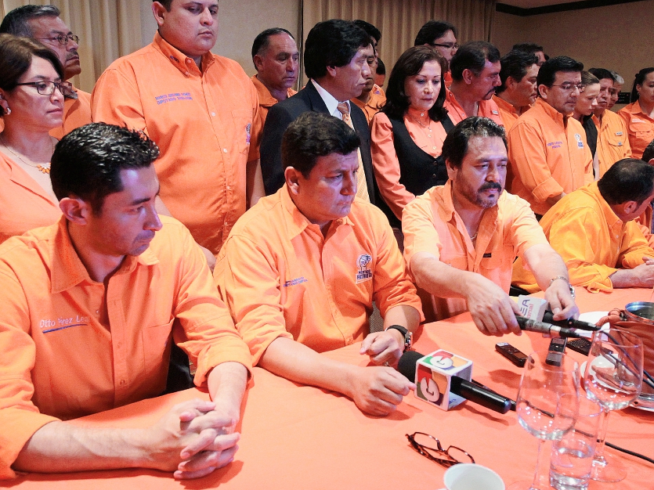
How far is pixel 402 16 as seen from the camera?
651cm

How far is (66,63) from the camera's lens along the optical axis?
275cm

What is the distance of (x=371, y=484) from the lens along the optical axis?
3.19 feet

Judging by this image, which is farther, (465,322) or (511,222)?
(511,222)

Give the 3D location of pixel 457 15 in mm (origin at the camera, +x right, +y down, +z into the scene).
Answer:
(1694, -2993, 7026)

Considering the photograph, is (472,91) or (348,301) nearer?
(348,301)

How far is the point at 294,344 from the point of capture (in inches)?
56.0

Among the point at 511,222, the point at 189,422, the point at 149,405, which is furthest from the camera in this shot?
the point at 511,222

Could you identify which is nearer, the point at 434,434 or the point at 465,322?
the point at 434,434

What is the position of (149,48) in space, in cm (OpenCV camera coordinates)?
(-73, -81, 227)

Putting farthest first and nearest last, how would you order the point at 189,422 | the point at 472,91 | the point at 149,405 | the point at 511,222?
1. the point at 472,91
2. the point at 511,222
3. the point at 149,405
4. the point at 189,422

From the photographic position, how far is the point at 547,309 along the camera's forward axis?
5.08 feet

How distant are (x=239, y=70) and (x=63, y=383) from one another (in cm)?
167

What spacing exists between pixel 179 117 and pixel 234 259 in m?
0.88

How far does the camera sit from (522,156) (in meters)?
3.34

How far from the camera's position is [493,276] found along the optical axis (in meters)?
2.16

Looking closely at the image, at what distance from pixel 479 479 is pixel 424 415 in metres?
0.34

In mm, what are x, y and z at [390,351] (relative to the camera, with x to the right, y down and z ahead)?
(162, 271, 1386)

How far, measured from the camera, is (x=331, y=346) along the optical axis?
1731 mm

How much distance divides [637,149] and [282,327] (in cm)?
479

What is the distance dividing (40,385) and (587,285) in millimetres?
1940

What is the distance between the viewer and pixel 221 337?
4.52ft

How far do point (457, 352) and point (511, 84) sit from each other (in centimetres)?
290
